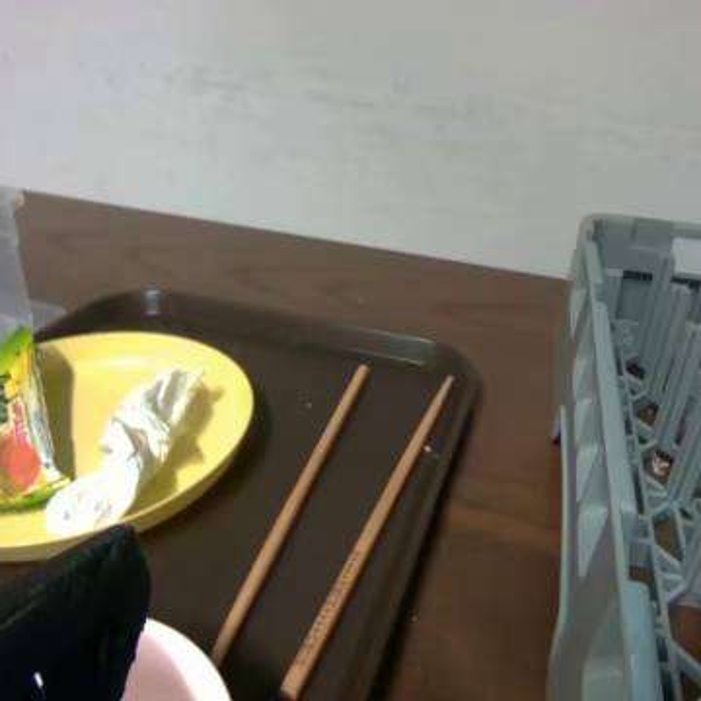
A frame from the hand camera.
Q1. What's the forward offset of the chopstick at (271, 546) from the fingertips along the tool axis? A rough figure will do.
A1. About 6 inches

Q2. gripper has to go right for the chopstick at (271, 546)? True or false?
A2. False

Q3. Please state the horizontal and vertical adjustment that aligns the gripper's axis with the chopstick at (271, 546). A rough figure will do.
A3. Left: 3 inches; down: 6 inches

